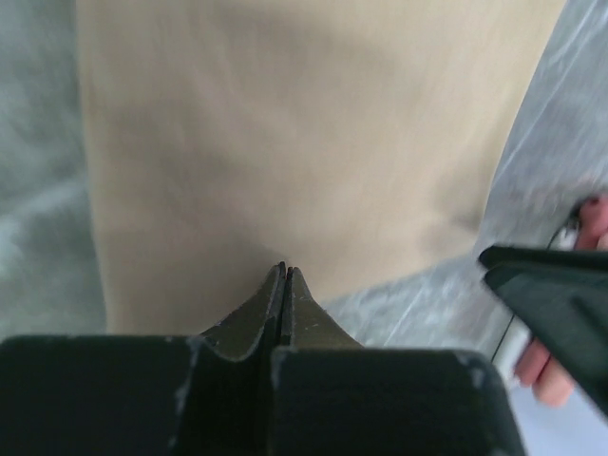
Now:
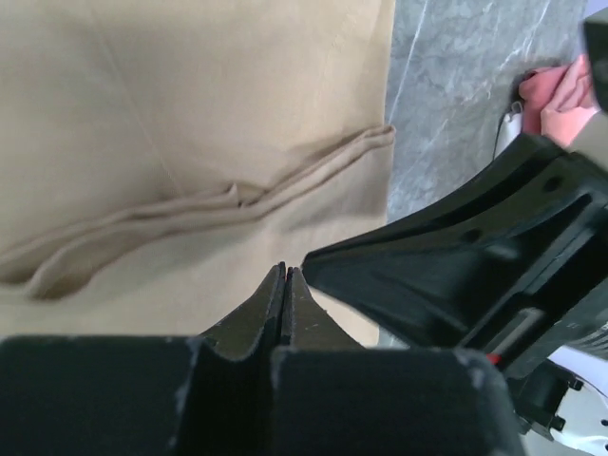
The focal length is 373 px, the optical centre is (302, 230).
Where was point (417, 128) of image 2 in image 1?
[491, 225]
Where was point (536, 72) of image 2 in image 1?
[599, 200]
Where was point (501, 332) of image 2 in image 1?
moved
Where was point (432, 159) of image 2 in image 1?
hidden
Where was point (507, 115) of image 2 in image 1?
[564, 228]
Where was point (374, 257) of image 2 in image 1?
hidden
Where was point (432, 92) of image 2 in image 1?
[513, 197]
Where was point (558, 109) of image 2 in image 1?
out of view
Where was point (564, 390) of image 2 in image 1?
out of view
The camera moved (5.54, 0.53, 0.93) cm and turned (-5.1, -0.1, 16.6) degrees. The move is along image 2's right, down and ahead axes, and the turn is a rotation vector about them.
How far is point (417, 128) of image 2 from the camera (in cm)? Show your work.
Match in image 1: (491, 225)
Lens distortion: small
Without the rotation = (491, 225) rotated by (5.1, 0.1, -16.6) degrees = (480, 137)
Shift in x = 480 - 417 = 63 px
Pixels from centre = 480 - 302 = 178 px
Depth = (focal length * move right - pixels from centre * move ahead) / shift = (373 * 5.54 - 178 * 0.93) / 63 = (2066.42 - 165.54) / 63 = 1900.88 / 63 = 30.2 cm
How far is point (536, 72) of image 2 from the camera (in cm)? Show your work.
Match in image 1: (599, 200)
Lens distortion: small
Without the rotation = (599, 200) rotated by (5.1, 0.1, -16.6) degrees = (580, 80)
Shift in x = 580 - 536 = 44 px
Pixels from centre = 580 - 302 = 278 px
Depth = (focal length * move right - pixels from centre * move ahead) / shift = (373 * 5.54 - 278 * 0.93) / 44 = (2066.42 - 258.54) / 44 = 1807.88 / 44 = 41.1 cm
